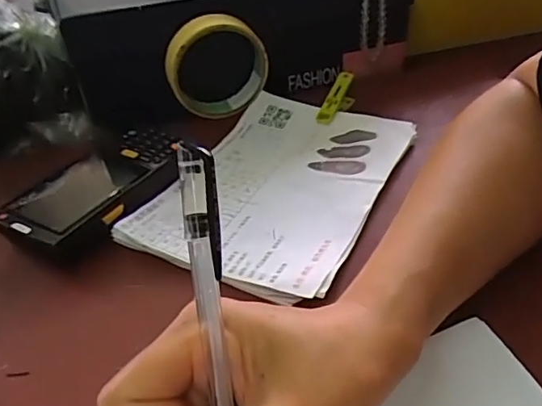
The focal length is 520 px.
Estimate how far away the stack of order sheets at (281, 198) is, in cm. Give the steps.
Edge pixels: (122, 219), (325, 295)
Physical span ~ 16.4 cm
Span in pixels = sqrt((325 - 122)**2 + (295 - 219)**2) = 217 px
Distance = focal length * physical span / span in pixels = 520 * 16.4 / 217 = 39.3 cm
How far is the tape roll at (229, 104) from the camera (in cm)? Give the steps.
Edge pixels: (216, 13), (216, 120)
Physical span ~ 9.3 cm
Span in pixels = 120 - 13 = 107 px
Distance = focal length * physical span / span in pixels = 520 * 9.3 / 107 = 45.2 cm
